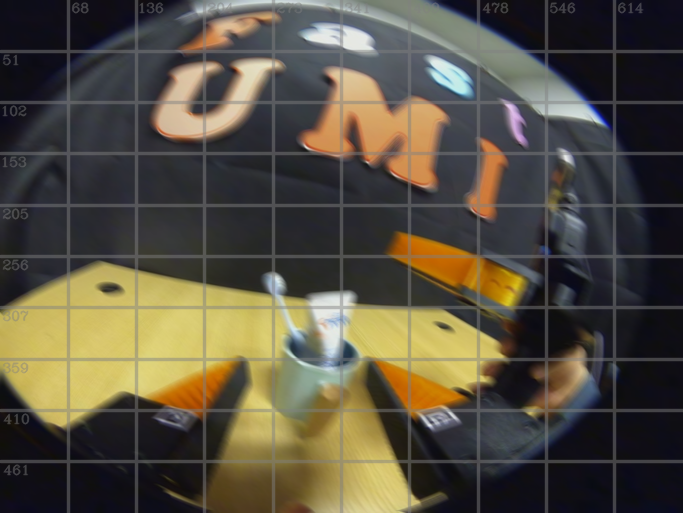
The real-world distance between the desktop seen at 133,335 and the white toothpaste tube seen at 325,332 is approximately 11.9 inches.
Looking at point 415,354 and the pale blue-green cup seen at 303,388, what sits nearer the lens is the pale blue-green cup seen at 303,388.
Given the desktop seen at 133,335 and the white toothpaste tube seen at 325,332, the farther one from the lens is the desktop.
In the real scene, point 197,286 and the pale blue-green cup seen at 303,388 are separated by 16.7 inches, point to point.
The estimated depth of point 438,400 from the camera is 3.3 inches.
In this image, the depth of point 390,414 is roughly 3.4 inches.
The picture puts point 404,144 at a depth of 20.2 inches.
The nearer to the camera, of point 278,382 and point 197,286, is point 278,382.
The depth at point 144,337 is 8.7 inches.
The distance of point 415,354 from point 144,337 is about 18.9 inches.
